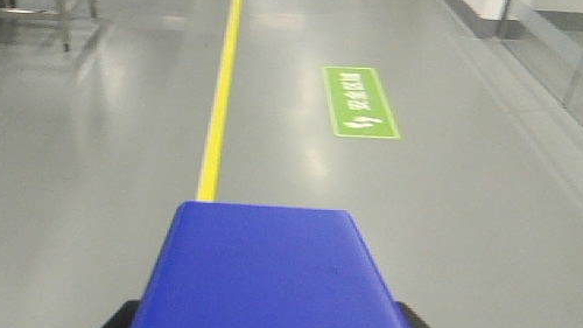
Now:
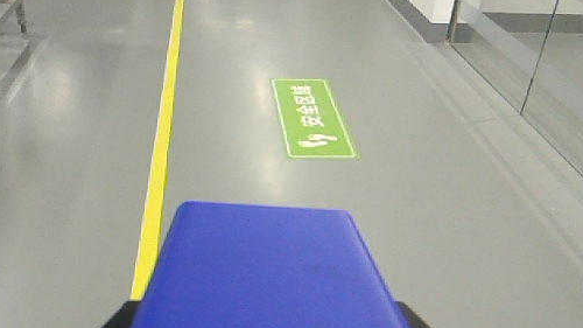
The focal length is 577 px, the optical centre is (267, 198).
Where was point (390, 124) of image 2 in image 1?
[433, 111]
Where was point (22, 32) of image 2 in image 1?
[93, 16]
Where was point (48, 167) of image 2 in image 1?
[115, 135]
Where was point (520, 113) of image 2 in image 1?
[563, 105]
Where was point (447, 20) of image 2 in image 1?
[498, 17]
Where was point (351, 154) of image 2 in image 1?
[394, 136]
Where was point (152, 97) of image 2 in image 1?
[209, 78]
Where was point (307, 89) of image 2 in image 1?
[355, 76]
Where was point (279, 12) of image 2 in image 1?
[332, 5]
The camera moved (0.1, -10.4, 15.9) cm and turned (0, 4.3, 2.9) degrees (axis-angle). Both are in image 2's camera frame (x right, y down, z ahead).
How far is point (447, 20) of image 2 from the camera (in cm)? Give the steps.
Match in image 1: (498, 17)
Lens distortion: small
Without the rotation = (498, 17) rotated by (0, -4.3, -2.9) degrees = (440, 12)
Parallax in y = 12 − 20 = -8 px, too small to triangulate
Depth by eye ≈ 330.0 cm
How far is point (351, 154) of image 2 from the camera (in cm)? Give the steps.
Match in image 1: (394, 136)
Lens distortion: small
Without the rotation = (394, 136) rotated by (0, -4.3, -2.9) degrees = (346, 132)
Parallax in y = 132 − 154 = -22 px
Pixels from centre = 132 − 198 = -66 px
Depth = (focal length × move down − pixels from centre × move ahead) / parallax = (577 × (-10.4) − (-66) × 15.9) / (-22) = (-6000.8 − (-1049.4)) / (-22) = -4951.4 / (-22) = 225.1 cm
